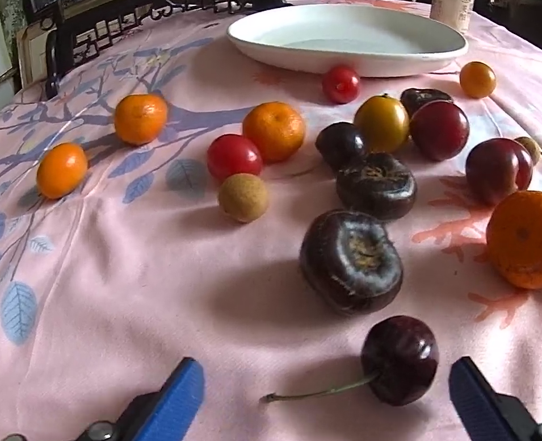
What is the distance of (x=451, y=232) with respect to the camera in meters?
0.163

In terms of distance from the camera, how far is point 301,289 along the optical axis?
0.147m

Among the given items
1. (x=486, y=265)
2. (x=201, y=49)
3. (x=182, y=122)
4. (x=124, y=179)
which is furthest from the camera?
(x=201, y=49)

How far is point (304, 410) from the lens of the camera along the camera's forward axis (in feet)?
0.361

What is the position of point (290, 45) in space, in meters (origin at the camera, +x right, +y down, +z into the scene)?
(0.016, -0.203, 0.369)

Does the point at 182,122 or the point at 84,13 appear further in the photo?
the point at 84,13

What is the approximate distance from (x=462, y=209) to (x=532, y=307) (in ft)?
0.225

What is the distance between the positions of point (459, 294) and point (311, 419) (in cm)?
8.5

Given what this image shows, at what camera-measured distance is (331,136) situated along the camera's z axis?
0.630 feet

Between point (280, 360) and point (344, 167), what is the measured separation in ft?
0.327

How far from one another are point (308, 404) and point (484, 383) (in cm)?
6.2

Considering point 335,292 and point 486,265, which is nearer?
point 335,292

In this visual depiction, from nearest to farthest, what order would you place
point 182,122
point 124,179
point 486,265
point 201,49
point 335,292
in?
point 335,292 → point 486,265 → point 124,179 → point 182,122 → point 201,49

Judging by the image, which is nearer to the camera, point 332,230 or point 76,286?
point 332,230

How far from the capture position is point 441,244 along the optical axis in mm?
157

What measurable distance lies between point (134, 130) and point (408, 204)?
0.187 metres

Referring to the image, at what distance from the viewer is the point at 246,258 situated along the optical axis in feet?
0.535

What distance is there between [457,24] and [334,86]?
0.356 metres

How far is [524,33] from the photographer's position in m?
1.514

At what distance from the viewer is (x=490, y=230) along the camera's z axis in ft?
0.445

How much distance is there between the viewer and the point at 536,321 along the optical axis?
0.119 metres

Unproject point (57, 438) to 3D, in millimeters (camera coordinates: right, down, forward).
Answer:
(-96, 85, 106)

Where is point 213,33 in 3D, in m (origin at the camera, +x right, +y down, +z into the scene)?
(-0.091, -0.272, 0.452)
